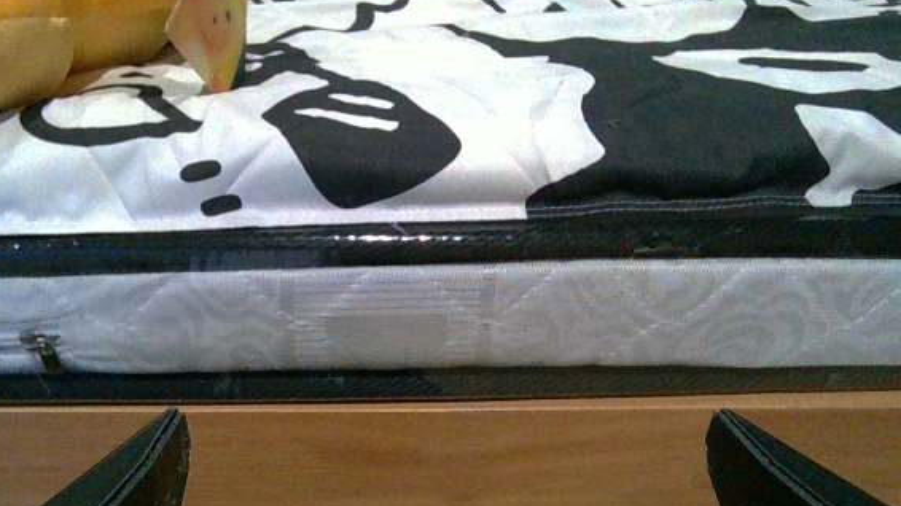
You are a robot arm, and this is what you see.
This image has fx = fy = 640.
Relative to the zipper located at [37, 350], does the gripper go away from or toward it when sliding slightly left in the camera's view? toward
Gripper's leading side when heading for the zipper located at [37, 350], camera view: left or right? left
